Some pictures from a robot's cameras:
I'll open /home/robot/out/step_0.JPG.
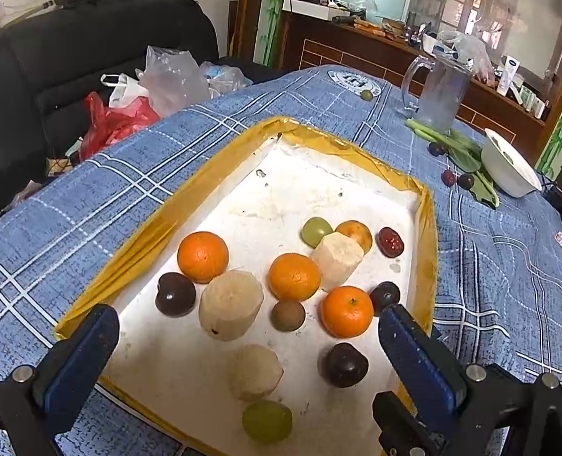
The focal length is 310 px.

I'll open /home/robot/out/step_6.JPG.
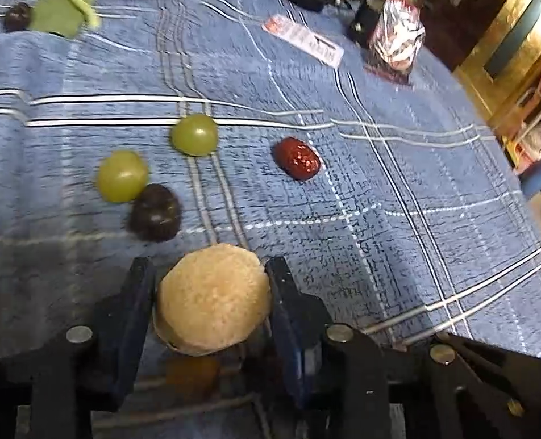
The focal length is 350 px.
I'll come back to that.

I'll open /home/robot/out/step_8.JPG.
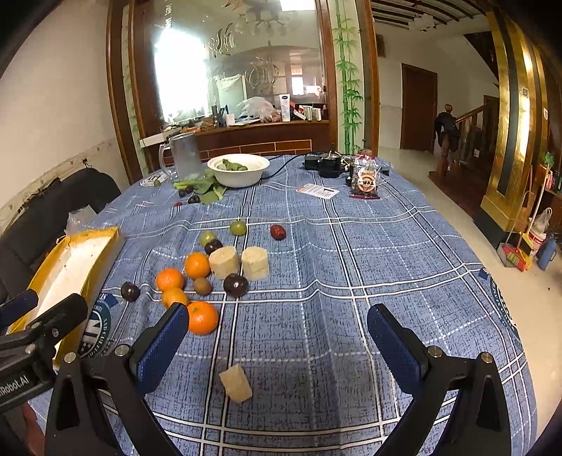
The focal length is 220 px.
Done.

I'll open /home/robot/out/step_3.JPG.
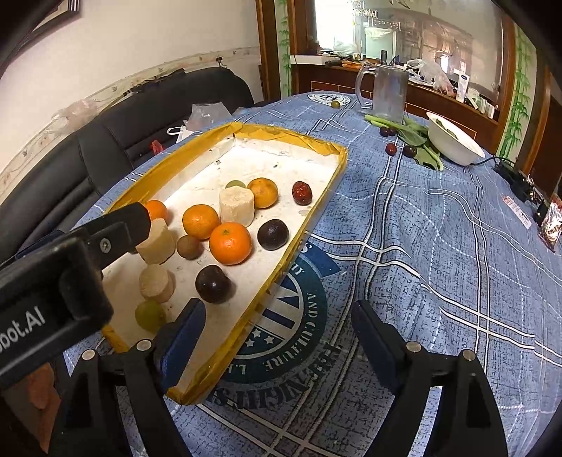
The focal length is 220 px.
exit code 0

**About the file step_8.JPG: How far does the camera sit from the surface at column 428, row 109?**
About 3.072 meters from the camera.

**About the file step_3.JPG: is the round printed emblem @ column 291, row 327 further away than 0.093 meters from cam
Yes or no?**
Yes

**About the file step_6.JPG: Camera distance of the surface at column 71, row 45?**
Close to 0.181 meters.

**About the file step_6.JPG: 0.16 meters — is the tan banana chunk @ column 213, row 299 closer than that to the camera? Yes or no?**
Yes

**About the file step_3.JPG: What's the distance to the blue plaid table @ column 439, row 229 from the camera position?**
0.181 meters.

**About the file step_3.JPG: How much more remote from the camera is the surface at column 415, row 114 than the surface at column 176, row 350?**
Roughly 0.689 meters.

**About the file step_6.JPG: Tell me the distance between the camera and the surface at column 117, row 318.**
I'd estimate 0.083 meters.

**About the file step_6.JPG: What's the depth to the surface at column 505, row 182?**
Approximately 0.317 meters.

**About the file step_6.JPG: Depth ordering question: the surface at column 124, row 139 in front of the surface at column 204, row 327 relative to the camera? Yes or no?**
No

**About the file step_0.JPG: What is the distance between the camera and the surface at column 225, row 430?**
It's roughly 0.142 meters from the lens.

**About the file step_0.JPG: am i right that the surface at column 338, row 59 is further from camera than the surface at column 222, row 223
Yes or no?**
Yes

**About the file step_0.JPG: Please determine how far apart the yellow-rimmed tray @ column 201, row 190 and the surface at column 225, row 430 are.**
It's about 0.168 meters.

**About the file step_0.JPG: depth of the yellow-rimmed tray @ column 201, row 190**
Around 0.227 meters.

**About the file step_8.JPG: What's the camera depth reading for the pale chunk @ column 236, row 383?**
Depth: 0.138 meters.

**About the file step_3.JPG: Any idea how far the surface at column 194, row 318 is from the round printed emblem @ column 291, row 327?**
About 0.077 meters.

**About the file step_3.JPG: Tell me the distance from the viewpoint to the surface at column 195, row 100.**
Close to 0.901 meters.

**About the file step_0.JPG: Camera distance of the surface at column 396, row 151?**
0.410 meters or so.

